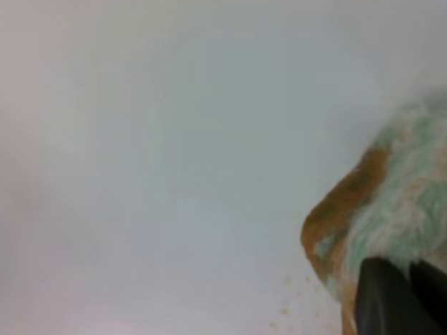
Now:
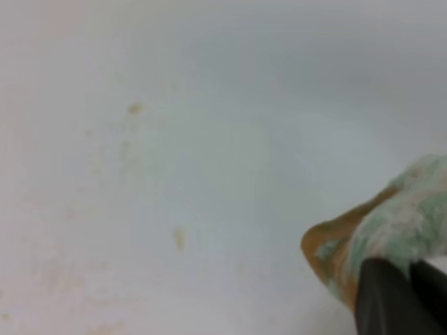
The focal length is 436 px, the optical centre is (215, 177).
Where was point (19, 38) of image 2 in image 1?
out of view
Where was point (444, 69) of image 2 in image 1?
out of view
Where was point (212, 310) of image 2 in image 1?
out of view
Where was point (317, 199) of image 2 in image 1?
out of view
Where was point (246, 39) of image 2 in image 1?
out of view
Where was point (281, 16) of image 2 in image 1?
out of view
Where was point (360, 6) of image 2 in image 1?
out of view
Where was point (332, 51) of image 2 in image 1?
out of view
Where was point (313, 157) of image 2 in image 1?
out of view
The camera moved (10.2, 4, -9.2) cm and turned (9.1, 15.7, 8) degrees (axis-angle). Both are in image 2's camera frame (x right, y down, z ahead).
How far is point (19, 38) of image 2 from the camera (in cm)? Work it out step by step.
Same point in image 1: out of view, so can't triangulate
Depth by eye ≈ 38.1 cm
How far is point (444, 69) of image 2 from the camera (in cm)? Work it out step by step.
Same point in image 1: out of view, so can't triangulate
Depth by eye ≈ 31.9 cm
